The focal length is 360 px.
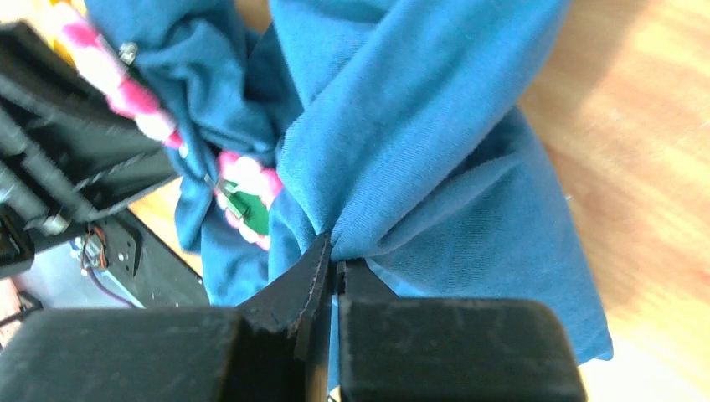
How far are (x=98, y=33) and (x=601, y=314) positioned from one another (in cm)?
26.9

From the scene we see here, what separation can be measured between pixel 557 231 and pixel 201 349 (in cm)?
16.7

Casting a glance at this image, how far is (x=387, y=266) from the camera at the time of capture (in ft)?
0.467

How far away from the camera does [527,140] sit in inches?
6.07

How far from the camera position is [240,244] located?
0.236 metres

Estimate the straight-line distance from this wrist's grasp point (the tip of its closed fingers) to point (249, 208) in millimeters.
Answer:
85

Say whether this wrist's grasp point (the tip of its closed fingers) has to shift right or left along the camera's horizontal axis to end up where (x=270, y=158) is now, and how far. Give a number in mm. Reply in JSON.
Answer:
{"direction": "left", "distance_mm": 39}

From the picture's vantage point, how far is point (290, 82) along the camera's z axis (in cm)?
19.4

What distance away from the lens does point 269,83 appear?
0.197 metres

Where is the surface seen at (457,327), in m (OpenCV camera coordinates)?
(0.010, 0.011, 0.032)

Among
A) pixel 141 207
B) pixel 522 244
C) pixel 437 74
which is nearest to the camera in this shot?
pixel 437 74

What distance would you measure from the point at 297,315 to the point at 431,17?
116 mm

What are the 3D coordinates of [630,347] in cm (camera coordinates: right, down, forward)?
(14.0, 7.4, 17.8)

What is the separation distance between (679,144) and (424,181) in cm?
10.9

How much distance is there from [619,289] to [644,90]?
92 millimetres

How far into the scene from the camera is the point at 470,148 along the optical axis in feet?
0.425

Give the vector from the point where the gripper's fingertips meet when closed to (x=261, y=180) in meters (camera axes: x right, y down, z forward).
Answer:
(-0.044, -0.028, 0.050)

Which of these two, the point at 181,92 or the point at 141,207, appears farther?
the point at 141,207

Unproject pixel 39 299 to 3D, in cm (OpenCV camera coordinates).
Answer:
(-56.0, 18.1, 63.9)

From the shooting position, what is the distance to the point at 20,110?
0.174m

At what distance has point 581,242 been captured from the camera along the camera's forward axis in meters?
0.173

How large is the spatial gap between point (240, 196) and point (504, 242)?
14.6 centimetres

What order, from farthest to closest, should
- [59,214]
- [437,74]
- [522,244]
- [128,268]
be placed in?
[128,268] → [59,214] → [522,244] → [437,74]

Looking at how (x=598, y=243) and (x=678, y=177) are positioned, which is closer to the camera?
(x=678, y=177)

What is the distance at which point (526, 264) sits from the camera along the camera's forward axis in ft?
0.540

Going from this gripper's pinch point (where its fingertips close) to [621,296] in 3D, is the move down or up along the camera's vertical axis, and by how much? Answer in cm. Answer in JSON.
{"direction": "down", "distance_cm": 2.9}

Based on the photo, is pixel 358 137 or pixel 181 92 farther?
pixel 181 92
